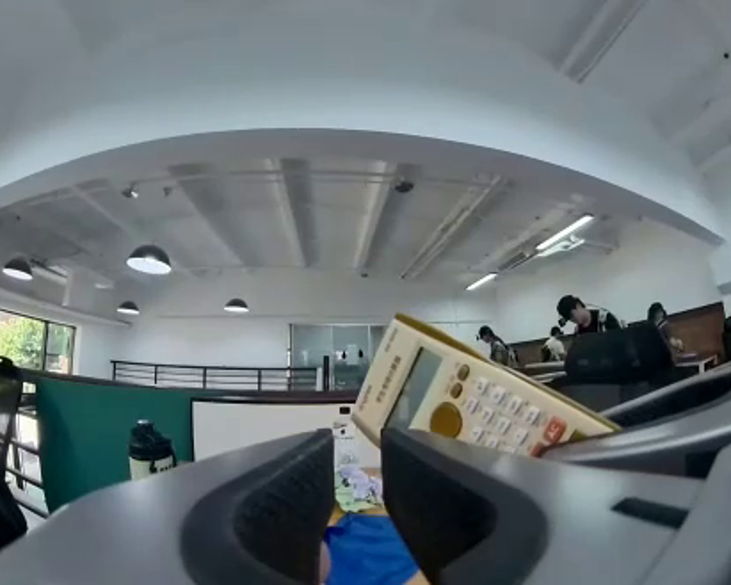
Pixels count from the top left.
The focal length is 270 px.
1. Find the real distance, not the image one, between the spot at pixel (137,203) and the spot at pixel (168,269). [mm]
approx 1471 millimeters
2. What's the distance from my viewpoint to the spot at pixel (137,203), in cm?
301 centimeters from the camera.
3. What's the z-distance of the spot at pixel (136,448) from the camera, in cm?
Looks like 33 centimeters.
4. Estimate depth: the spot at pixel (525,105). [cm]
About 146 centimeters from the camera.
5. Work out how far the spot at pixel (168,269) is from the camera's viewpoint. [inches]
It's roughly 103 inches from the lens.
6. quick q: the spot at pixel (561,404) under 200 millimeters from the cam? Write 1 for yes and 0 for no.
1
